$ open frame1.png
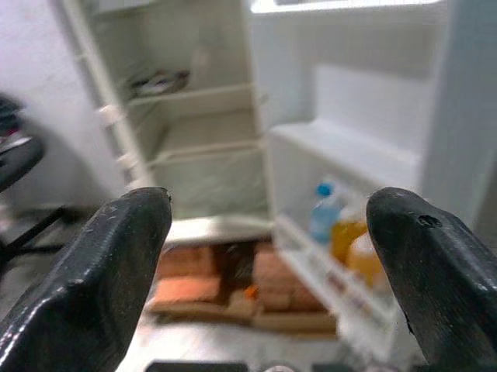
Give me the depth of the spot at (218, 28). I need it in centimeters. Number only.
87.6
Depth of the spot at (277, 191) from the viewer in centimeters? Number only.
67.8
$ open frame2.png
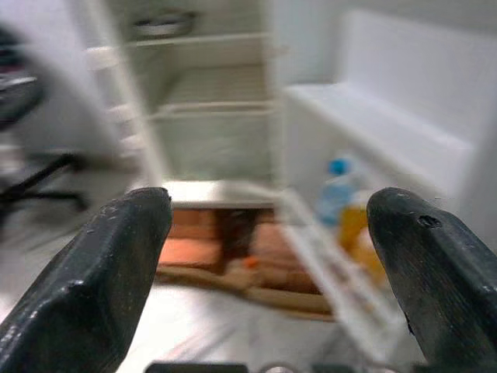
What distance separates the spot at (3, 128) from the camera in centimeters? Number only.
92.6
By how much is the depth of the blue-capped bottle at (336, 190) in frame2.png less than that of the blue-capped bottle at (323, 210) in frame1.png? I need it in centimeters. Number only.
9.6
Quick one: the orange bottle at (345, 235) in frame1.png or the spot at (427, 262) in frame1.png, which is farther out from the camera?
orange bottle at (345, 235) in frame1.png
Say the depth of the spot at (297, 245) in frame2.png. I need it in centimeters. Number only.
66.5
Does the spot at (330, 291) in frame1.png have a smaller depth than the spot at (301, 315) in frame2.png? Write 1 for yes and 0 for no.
1
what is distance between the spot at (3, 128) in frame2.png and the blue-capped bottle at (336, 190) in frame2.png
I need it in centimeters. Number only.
97.5
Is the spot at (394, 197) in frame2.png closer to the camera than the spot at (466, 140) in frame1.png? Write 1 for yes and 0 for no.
1
